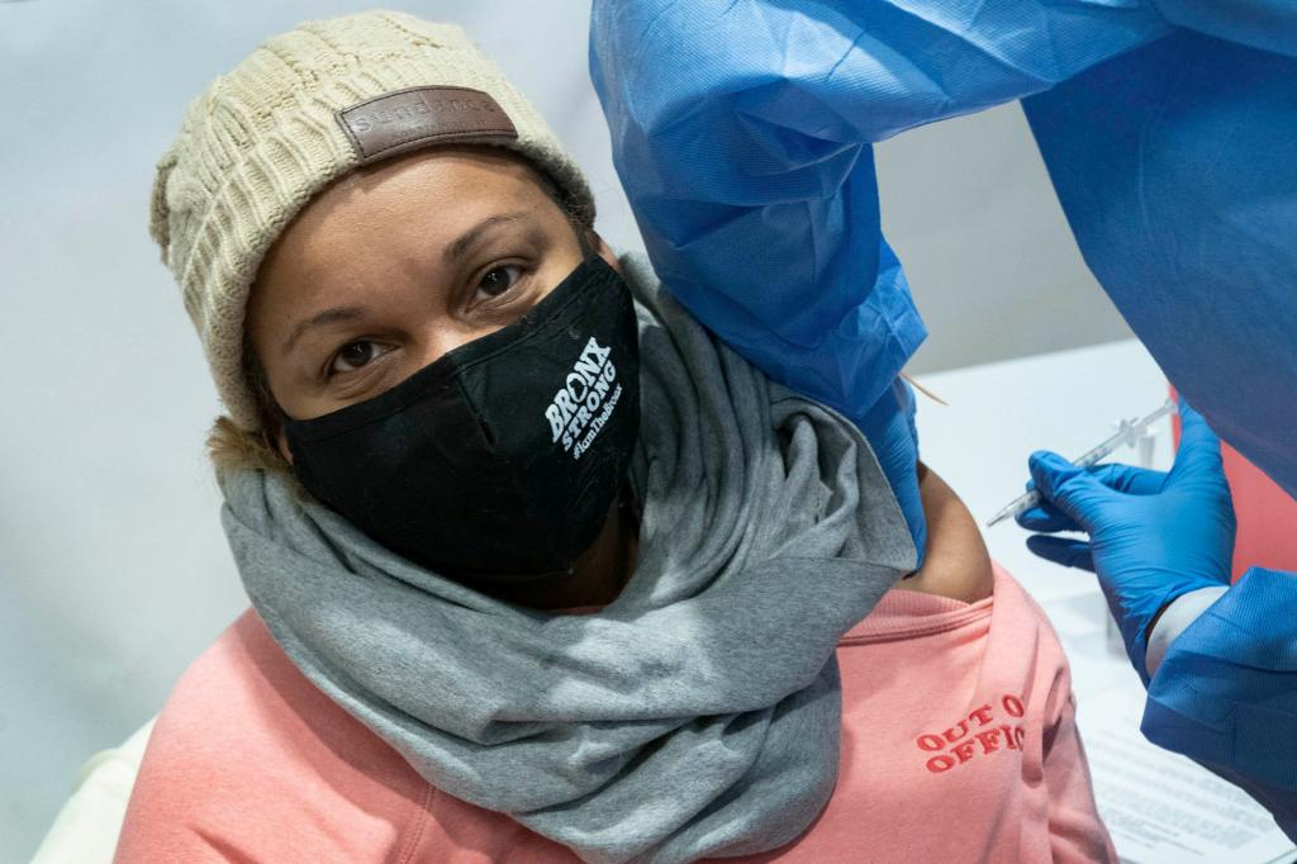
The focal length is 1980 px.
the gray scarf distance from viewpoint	80.1 cm
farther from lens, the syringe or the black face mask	the syringe
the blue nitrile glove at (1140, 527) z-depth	97.5 cm
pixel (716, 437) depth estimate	88.2 cm
